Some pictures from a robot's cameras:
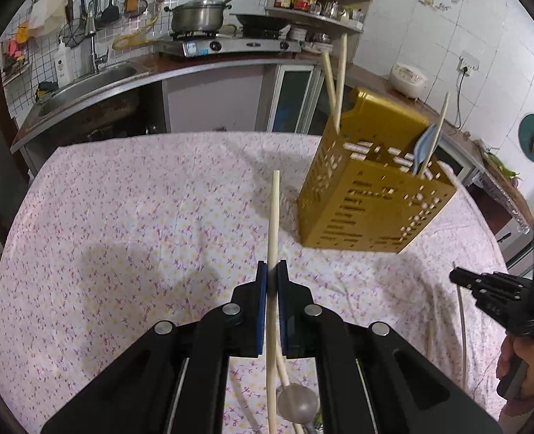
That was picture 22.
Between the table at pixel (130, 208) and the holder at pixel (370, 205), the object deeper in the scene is the table.
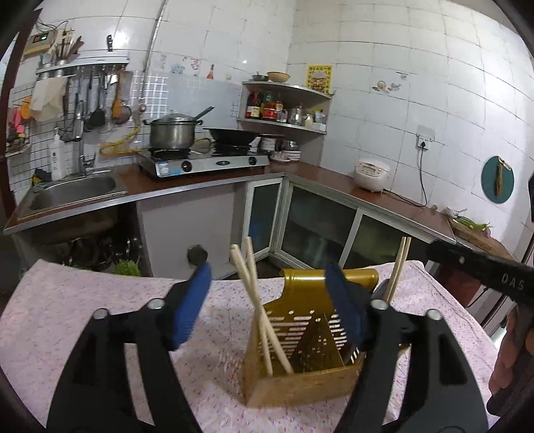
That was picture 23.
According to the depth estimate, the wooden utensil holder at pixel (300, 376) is 0.114m from the camera.
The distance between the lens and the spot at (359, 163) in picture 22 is 0.154m.
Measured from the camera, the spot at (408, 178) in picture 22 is 0.161m away.
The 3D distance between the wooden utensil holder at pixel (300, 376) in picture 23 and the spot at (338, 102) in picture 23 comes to 1.818m.
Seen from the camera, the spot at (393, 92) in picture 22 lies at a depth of 0.930m.
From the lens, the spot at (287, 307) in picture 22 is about 0.082m away.
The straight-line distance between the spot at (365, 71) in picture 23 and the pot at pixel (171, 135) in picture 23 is 1.525m.
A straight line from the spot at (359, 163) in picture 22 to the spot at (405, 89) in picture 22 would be 1.274m long.
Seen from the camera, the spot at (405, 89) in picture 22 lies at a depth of 0.920m.
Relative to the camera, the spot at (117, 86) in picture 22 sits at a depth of 0.483m.
